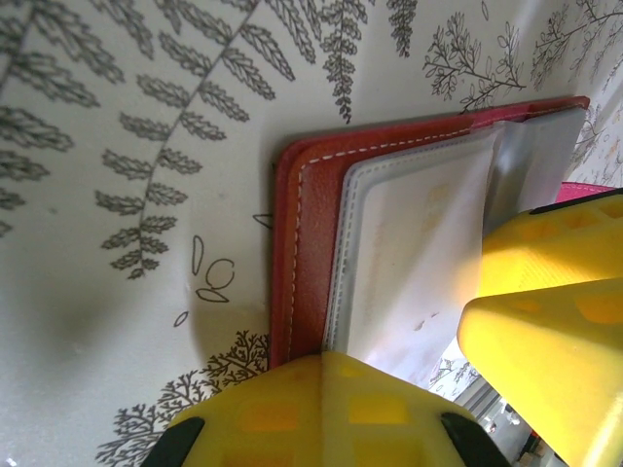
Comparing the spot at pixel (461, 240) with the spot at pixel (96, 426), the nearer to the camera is the spot at pixel (96, 426).
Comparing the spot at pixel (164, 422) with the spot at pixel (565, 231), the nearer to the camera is the spot at pixel (164, 422).
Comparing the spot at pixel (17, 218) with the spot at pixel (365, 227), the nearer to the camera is the spot at pixel (17, 218).
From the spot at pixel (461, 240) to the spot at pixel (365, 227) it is 0.047m.
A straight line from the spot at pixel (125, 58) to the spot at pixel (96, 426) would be 0.056m long.
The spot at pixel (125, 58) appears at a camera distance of 0.044m.
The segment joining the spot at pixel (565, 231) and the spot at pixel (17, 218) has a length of 0.128m.
